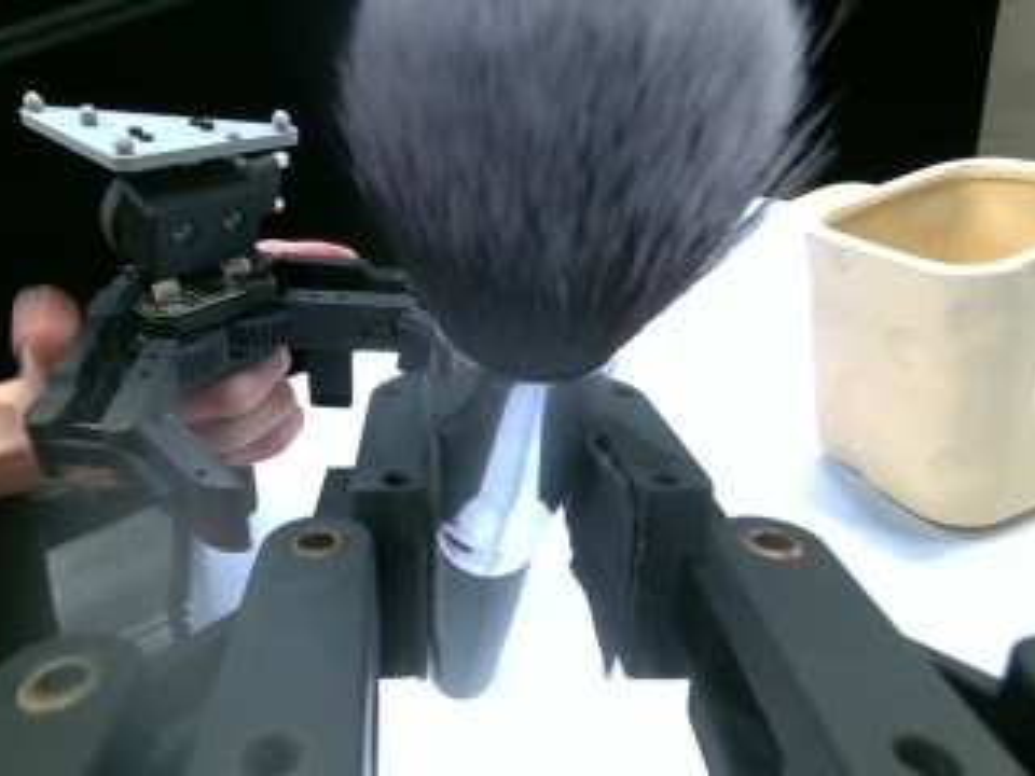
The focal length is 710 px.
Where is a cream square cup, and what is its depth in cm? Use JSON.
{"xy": [923, 392], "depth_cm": 23.3}
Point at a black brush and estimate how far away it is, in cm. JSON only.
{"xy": [567, 124], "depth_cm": 5.8}
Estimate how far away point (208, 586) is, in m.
0.355
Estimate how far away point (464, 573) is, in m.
0.098
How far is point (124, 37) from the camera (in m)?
0.844
